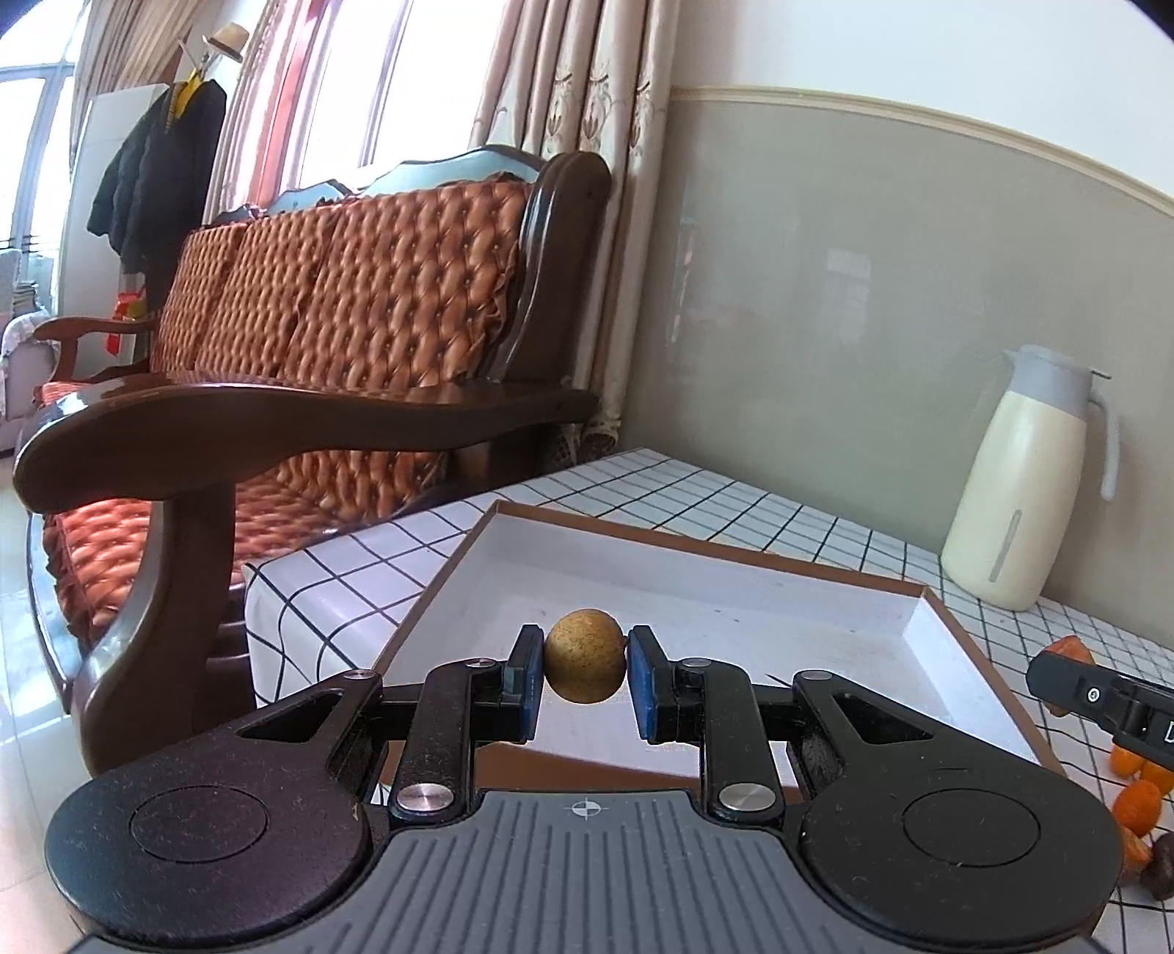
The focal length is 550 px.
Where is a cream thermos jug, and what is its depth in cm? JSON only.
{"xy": [1017, 501], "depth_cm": 42.4}
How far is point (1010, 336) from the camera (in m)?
0.50
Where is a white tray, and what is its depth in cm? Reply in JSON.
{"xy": [780, 617], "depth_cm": 37.0}
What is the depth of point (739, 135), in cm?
61.9
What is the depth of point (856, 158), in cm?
54.6
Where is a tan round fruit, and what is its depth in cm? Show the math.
Position in the image: (585, 664)
Edge pixels: (584, 609), (584, 703)
Span in pixels = 703 - 609 = 94 px
Physical span ≈ 2.3 cm
Depth = focal length × physical span / span in pixels = 550 × 2.3 / 94 = 13.5 cm
